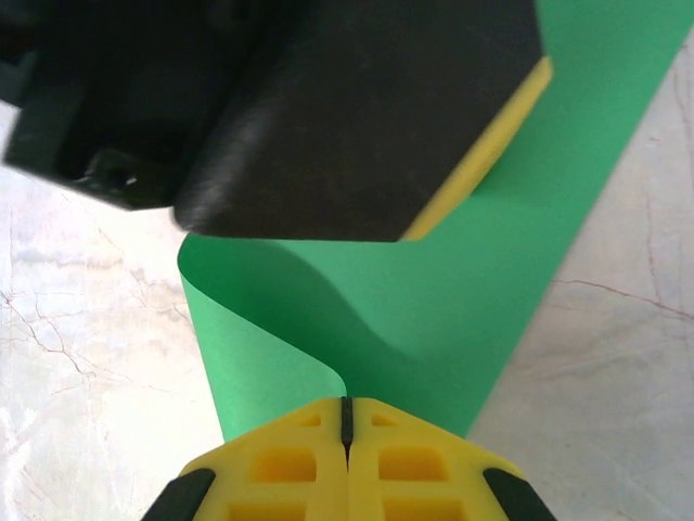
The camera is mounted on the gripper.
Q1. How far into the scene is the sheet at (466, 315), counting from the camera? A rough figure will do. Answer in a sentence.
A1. The sheet at (466, 315) sits 104 mm from the camera.

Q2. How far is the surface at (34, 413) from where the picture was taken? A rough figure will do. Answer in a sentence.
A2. From the look of it, the surface at (34, 413) is 173 mm from the camera.

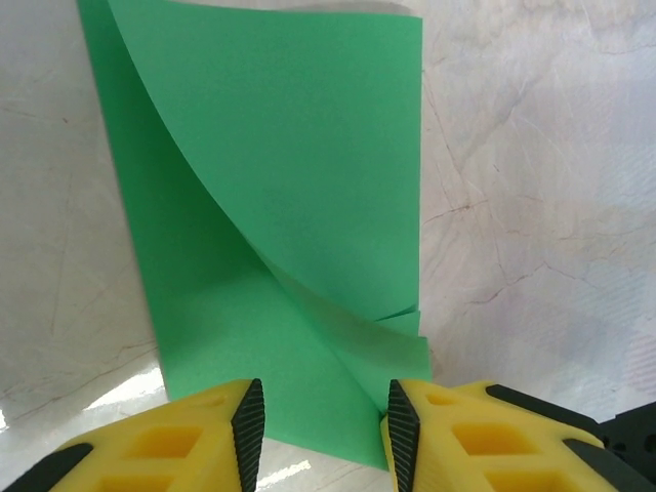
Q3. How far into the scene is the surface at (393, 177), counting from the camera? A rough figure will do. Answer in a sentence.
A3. The surface at (393, 177) sits 136 mm from the camera.

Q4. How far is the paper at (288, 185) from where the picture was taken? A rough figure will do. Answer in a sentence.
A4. From the look of it, the paper at (288, 185) is 114 mm from the camera.

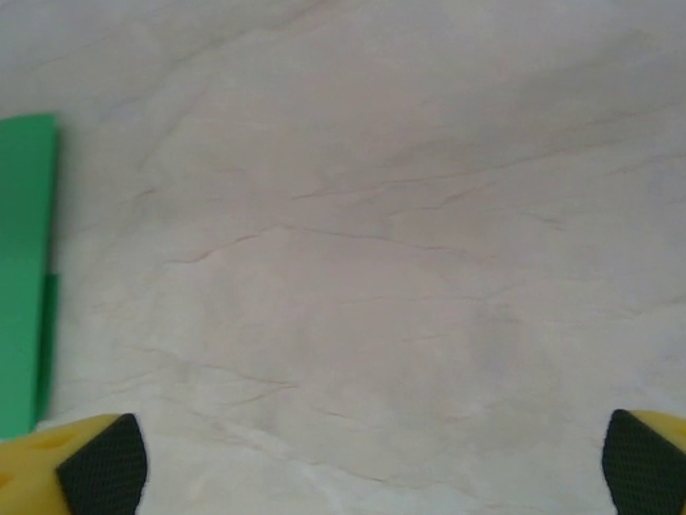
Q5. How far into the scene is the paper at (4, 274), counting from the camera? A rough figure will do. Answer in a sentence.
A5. The paper at (4, 274) sits 325 mm from the camera.

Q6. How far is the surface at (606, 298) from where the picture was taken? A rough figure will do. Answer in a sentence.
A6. From the look of it, the surface at (606, 298) is 232 mm from the camera.

